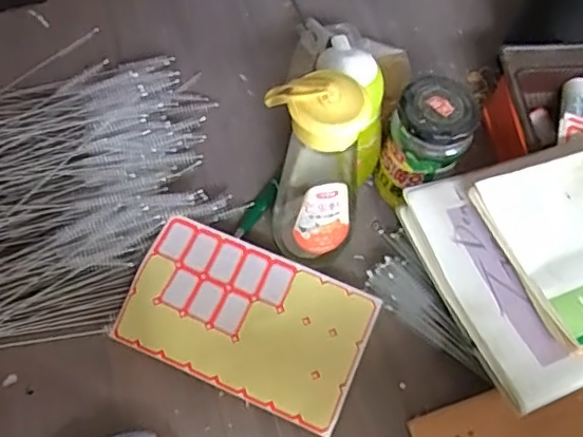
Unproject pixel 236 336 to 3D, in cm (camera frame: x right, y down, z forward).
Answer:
(-4.6, 9.7, 49.4)

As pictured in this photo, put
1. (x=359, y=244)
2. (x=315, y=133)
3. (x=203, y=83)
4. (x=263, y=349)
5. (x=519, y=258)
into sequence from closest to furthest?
(x=315, y=133) < (x=519, y=258) < (x=263, y=349) < (x=359, y=244) < (x=203, y=83)

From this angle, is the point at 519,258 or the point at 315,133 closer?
the point at 315,133

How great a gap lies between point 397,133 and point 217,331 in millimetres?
221

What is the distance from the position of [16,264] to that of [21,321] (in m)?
0.049

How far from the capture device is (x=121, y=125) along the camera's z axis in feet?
1.746

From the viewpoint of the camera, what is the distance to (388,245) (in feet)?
1.811

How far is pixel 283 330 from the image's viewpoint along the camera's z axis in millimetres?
497

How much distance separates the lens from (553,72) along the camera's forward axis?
56.5 centimetres

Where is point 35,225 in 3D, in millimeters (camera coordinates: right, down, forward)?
(-224, 6, 524)

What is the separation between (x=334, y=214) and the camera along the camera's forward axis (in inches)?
18.01

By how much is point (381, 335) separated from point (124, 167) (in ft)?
0.872

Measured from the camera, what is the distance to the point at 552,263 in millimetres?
435

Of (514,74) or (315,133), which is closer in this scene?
(315,133)

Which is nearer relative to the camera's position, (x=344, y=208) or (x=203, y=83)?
(x=344, y=208)

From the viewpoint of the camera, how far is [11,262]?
0.512 meters

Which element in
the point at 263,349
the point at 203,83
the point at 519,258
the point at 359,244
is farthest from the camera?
the point at 203,83

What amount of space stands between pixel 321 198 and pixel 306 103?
3.46 inches

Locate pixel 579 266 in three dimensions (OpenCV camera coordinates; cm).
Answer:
(20.9, 3.5, 43.6)

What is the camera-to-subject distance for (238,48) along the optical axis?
663 mm

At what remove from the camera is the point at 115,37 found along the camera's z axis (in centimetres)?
65.9

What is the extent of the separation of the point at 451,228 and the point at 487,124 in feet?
0.550

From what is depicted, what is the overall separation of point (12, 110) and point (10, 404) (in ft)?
0.907
